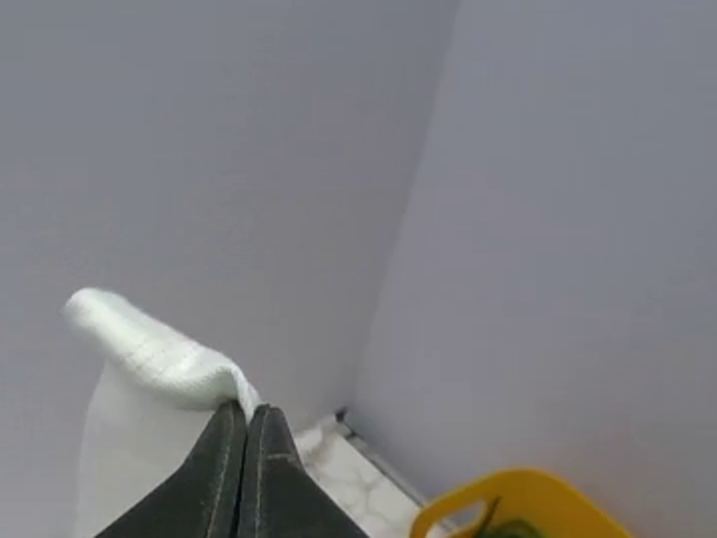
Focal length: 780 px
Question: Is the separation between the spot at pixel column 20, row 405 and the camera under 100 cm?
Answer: Yep.

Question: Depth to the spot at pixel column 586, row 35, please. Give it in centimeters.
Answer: 66.5 cm.

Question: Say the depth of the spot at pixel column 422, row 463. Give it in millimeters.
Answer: 924 mm.

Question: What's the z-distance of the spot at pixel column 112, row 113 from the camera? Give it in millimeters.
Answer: 528 mm.

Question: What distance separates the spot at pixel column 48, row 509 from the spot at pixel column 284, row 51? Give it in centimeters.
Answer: 45.4 cm.

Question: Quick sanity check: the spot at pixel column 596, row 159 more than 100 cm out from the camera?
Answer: Nope.

